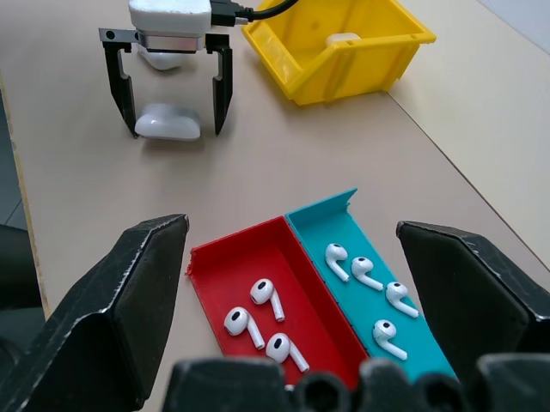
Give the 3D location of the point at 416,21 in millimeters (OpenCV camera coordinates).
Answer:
(158, -200, 362)

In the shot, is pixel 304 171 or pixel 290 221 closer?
pixel 290 221

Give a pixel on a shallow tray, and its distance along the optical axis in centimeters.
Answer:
[208, 264], 23.9 centimeters

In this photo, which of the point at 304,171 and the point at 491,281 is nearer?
the point at 491,281

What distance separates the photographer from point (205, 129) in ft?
1.05

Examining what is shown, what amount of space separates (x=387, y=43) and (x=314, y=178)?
0.512ft

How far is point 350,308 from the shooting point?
25.0cm

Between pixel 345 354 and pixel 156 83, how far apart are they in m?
0.30

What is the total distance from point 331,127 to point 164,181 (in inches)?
7.10

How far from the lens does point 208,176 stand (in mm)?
291

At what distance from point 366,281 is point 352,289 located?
0.01 metres

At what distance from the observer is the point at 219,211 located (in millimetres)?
274

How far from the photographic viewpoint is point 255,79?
14.82 inches

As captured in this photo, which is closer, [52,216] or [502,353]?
[502,353]

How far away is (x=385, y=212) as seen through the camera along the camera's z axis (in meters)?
0.30

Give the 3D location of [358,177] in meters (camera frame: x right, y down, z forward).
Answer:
(0.084, -0.027, 0.324)

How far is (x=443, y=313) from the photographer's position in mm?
81

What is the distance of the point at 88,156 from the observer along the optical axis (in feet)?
0.91
